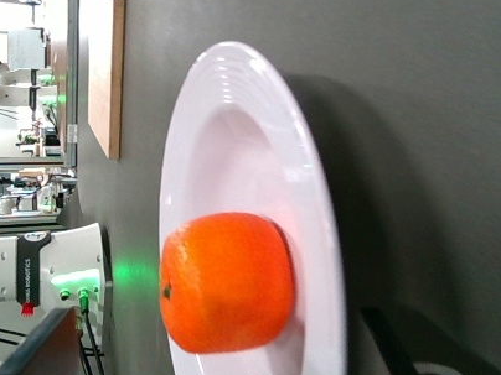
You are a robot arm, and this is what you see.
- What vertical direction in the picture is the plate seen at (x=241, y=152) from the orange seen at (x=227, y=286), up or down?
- Up
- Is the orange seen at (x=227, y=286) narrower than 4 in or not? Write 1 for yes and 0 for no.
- 1
